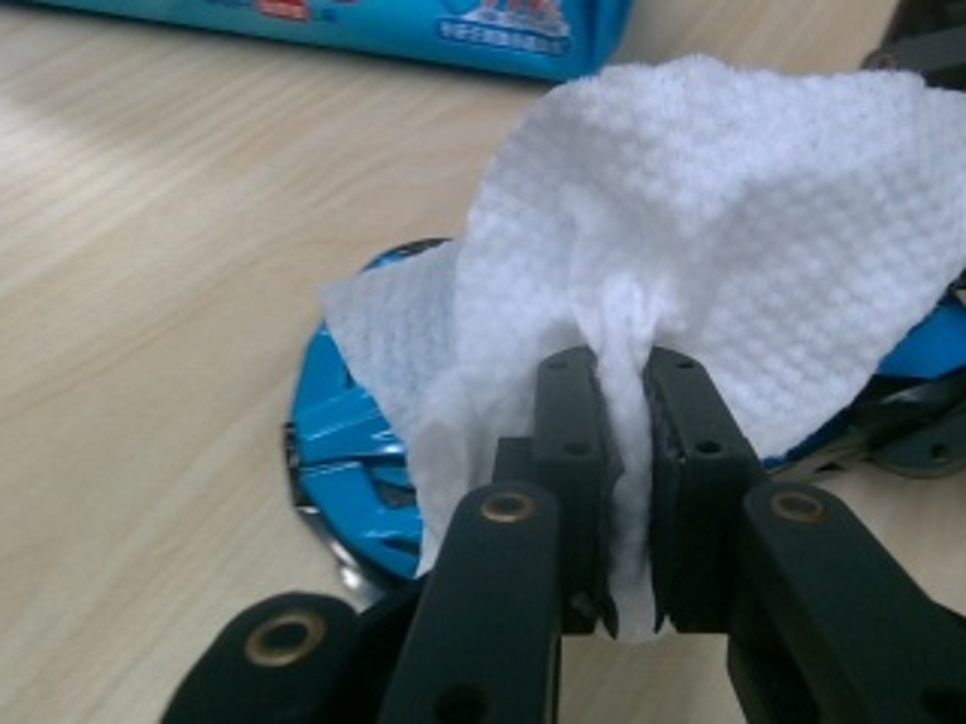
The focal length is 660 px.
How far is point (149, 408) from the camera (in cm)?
13.2
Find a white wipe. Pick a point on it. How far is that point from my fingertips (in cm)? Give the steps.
Where the fingertips would meet: at (609, 405), depth: about 11.4 cm
White wipe: at (738, 218), depth: about 9.1 cm
Ahead = object depth - fingertip depth = 9.1 - 11.4 = -2.3 cm
Right of the fingertips: about 1.6 cm
Down from the fingertips: about -2.8 cm
Total distance = sqrt(ahead^2 + right^2 + down^2) = sqrt((-2.3)^2 + 1.6^2 + (-2.8)^2) = 4.0 cm
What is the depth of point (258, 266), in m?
0.153
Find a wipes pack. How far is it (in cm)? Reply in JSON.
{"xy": [541, 37], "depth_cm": 18.4}
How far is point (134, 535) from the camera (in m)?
0.120
